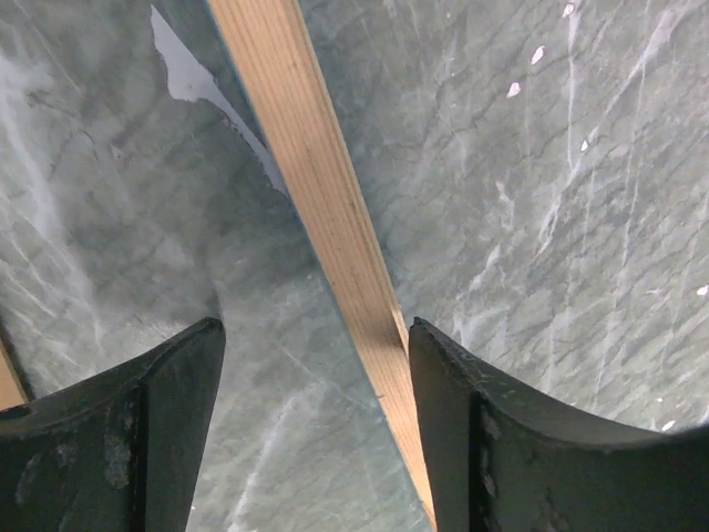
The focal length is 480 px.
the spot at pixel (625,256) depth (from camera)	0.19 metres
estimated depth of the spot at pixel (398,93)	0.13 metres
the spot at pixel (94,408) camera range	0.07 metres
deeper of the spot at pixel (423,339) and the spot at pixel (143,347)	the spot at pixel (143,347)
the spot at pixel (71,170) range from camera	0.11 metres
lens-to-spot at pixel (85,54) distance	0.10 metres
